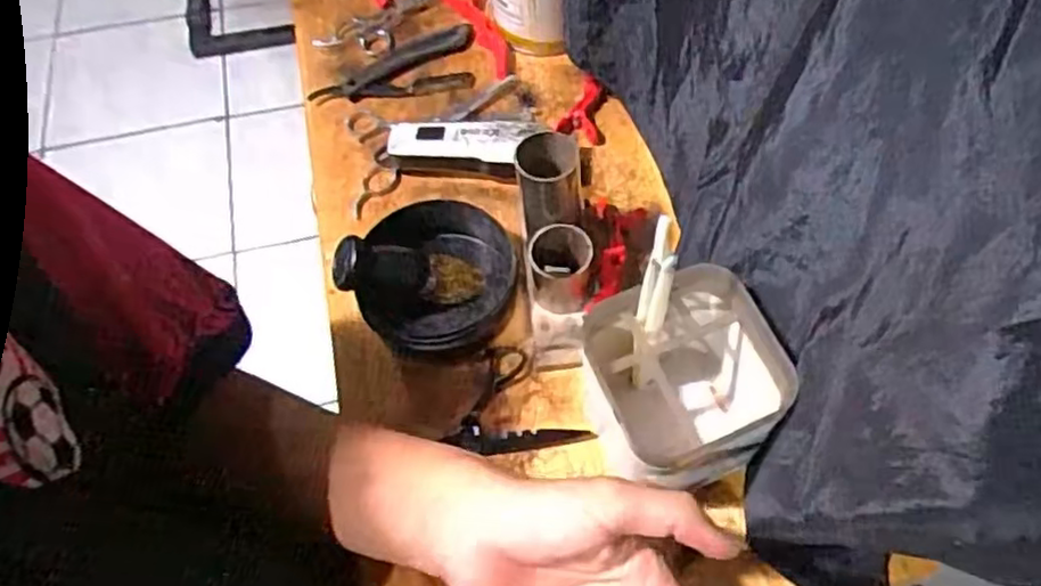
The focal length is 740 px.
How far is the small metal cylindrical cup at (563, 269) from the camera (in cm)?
46.0
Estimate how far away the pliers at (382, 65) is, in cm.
59.3
